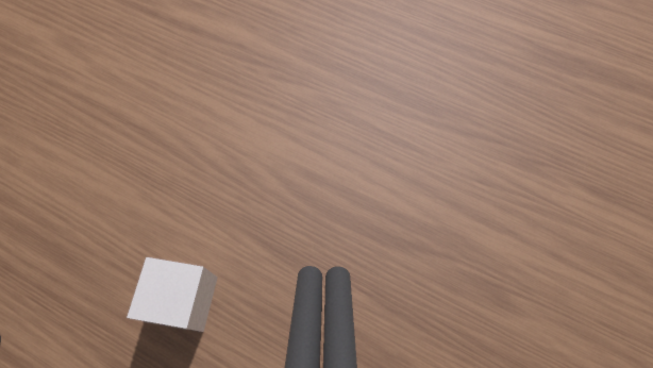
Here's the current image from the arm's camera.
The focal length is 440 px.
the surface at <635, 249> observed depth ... 28.3 cm
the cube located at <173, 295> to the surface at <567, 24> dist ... 34.8 cm
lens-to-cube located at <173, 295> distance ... 24.3 cm
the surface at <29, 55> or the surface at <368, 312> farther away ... the surface at <29, 55>
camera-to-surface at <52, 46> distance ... 34.8 cm
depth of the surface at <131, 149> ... 31.4 cm
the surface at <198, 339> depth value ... 26.6 cm
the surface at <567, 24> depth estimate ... 34.9 cm
